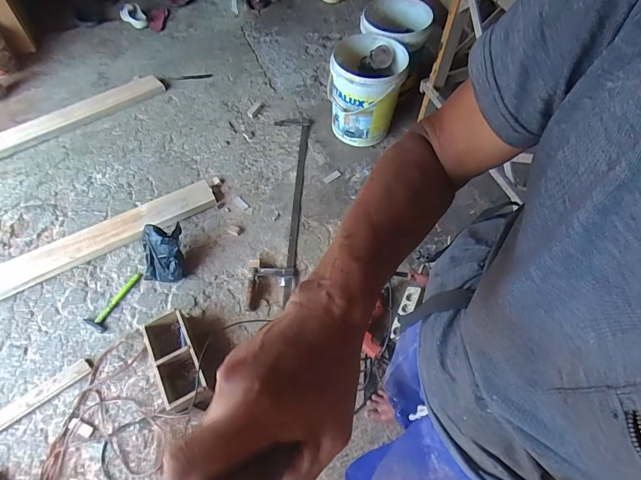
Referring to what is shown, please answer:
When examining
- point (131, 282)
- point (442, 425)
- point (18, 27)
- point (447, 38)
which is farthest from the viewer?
point (18, 27)

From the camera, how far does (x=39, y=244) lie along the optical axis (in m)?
1.51

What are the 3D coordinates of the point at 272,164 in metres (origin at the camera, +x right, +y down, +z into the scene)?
(-0.211, -0.336, 1.719)

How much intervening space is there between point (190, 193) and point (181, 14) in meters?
1.47

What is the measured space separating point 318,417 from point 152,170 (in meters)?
1.69

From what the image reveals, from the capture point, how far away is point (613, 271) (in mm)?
221

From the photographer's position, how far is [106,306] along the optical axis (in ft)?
4.46

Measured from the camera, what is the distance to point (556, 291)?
10.04 inches

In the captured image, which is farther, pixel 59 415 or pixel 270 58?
pixel 270 58

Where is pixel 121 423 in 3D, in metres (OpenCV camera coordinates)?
(-0.609, 0.562, 1.188)

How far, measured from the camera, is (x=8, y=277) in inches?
55.05

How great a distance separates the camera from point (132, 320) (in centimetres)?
135.0

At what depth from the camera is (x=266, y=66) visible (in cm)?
206.0

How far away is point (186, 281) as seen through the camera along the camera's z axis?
1.43 m

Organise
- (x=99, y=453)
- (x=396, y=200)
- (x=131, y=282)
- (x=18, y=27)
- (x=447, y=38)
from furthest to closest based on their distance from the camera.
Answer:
(x=18, y=27) → (x=131, y=282) → (x=447, y=38) → (x=99, y=453) → (x=396, y=200)

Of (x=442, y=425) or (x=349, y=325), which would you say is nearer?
(x=349, y=325)

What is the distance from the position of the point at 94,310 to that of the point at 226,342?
0.48 meters

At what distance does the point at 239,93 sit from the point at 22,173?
1013 millimetres

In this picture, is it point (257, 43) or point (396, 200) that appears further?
point (257, 43)

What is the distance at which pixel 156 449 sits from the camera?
1.15m

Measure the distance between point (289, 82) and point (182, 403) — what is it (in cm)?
155.7

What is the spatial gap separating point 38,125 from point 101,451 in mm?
1437

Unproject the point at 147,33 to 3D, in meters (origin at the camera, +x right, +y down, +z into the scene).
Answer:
(-0.958, -1.146, 2.155)
